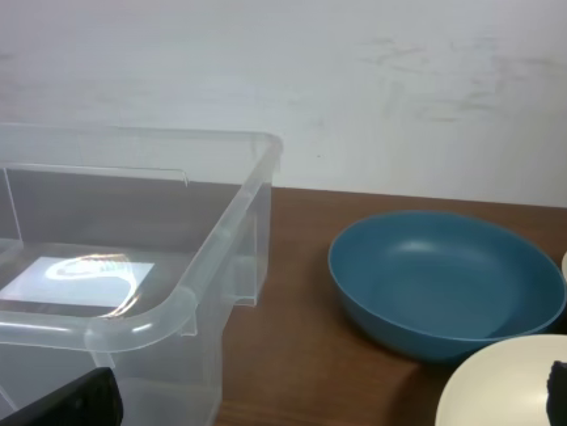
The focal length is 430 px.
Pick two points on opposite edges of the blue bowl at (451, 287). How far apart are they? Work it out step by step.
Real size ≈ 18.8 cm
Opposite edges: (337, 286), (565, 286)
Size in the image = 565 − 337 = 228 px
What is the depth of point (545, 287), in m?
0.364
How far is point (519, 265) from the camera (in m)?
0.405
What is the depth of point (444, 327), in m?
0.368
